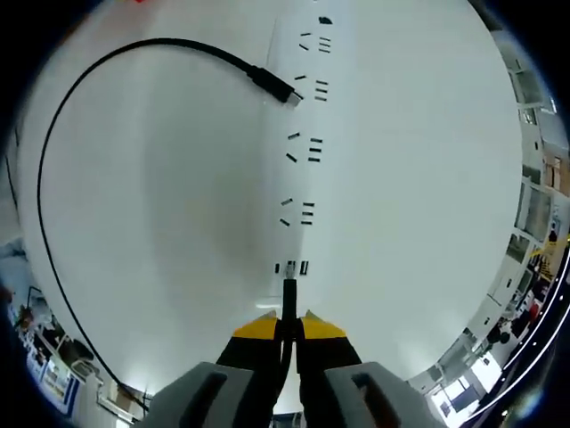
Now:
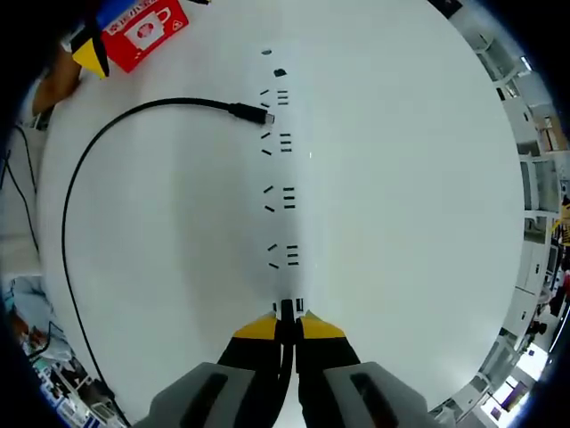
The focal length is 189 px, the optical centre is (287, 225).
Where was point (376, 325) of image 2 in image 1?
[370, 298]
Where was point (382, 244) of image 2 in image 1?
[394, 219]
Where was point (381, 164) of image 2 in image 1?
[410, 140]
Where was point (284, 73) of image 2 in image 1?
[330, 22]
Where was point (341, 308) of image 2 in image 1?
[343, 277]
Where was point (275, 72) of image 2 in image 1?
[320, 19]
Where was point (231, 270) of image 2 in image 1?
[234, 223]
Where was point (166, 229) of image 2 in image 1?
[159, 169]
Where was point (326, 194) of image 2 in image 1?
[354, 156]
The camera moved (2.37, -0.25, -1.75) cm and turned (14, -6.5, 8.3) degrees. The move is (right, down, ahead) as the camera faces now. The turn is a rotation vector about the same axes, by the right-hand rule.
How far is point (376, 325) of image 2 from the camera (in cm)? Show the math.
Match in image 1: (370, 298)
Lens distortion: too large to triangulate
Estimated depth: about 14.6 cm
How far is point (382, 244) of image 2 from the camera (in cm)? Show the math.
Match in image 1: (394, 219)
Lens distortion: too large to triangulate
Estimated depth: about 13.9 cm
